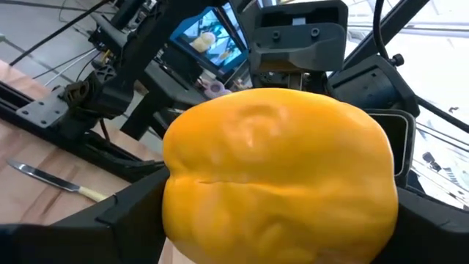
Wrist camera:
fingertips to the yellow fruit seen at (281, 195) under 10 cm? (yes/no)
yes
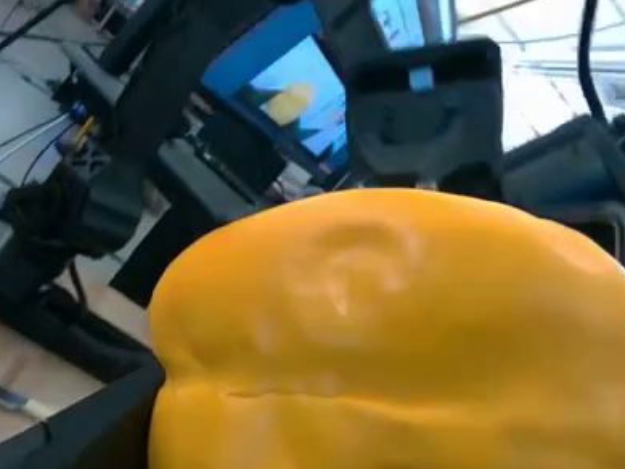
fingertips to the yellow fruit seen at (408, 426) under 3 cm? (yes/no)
no
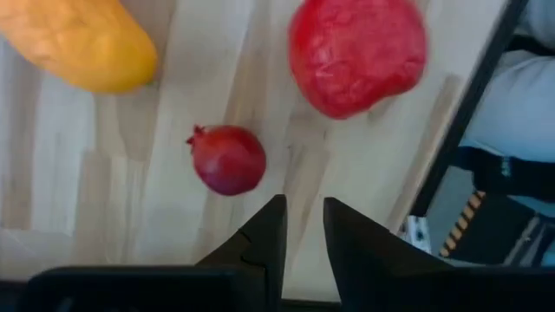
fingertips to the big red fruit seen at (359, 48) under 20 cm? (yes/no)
yes
